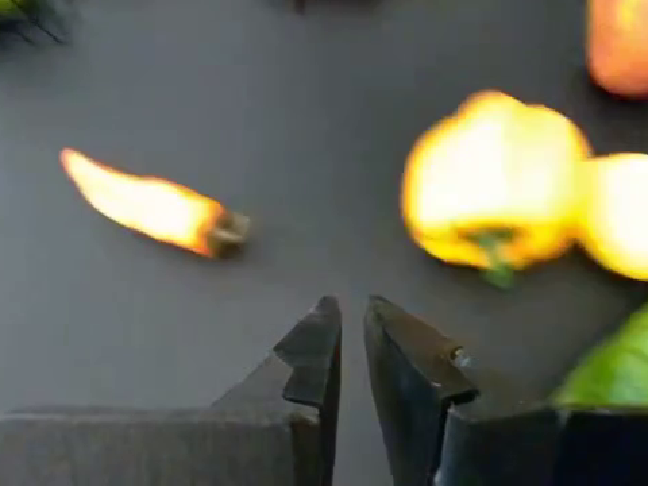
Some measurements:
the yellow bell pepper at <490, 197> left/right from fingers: 2.5 inches to the right
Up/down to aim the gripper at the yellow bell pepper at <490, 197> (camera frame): Up
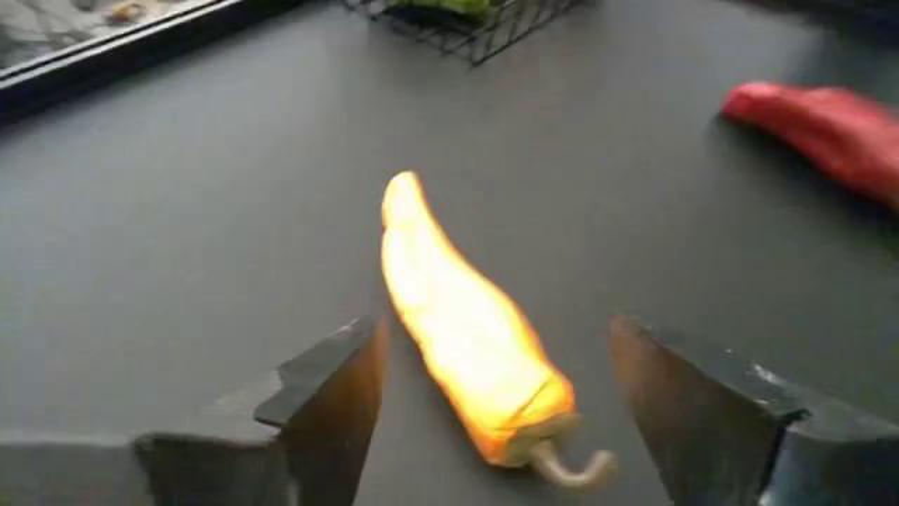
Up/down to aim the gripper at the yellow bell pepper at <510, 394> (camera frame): Down
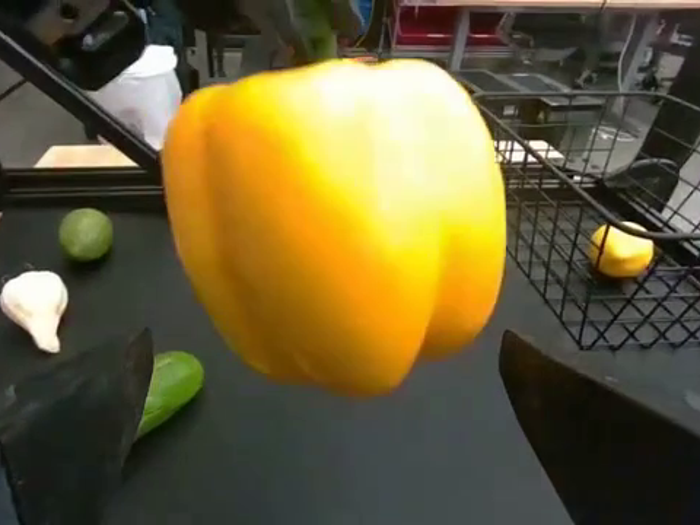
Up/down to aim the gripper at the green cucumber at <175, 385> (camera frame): Down
